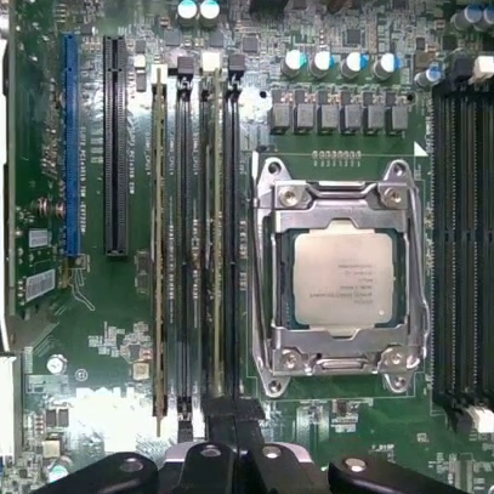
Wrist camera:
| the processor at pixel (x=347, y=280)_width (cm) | 4.4 |
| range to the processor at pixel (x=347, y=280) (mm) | 204 |
